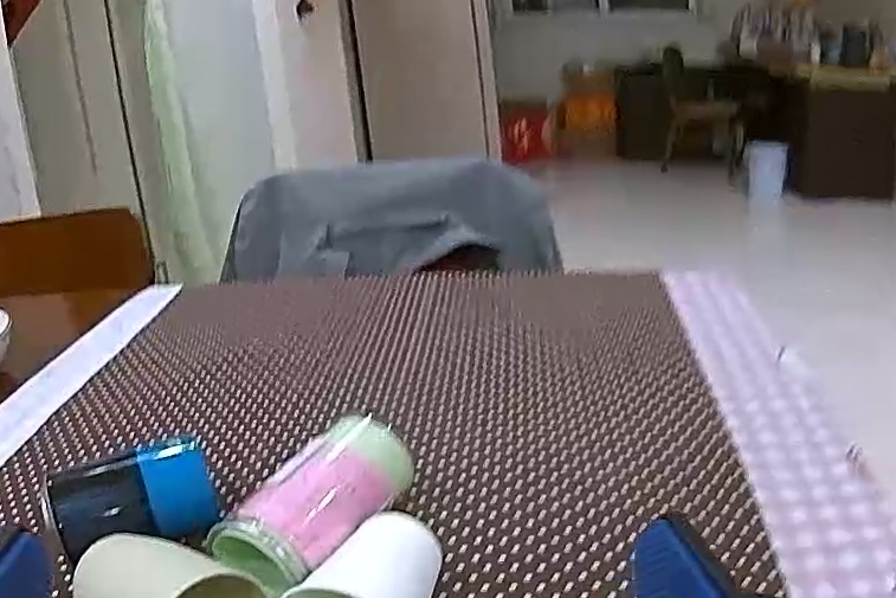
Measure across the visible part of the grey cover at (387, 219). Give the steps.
Actual size ≈ 50.2 cm
Edge pixels: (233, 224), (550, 215)
Size in pixels = √((550 − 233)² + (224 − 215)²) = 317 px
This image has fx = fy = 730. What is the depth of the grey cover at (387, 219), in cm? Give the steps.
Distance = focal length × actual size / size in pixels = 730 × 50.2 / 317 = 115.6 cm
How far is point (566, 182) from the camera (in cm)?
415.5
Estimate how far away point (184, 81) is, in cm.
247.4
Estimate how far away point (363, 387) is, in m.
0.650
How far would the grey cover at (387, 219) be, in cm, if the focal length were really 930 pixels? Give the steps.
Distance = focal length × actual size / size in pixels = 930 × 50.2 / 317 = 147.3 cm
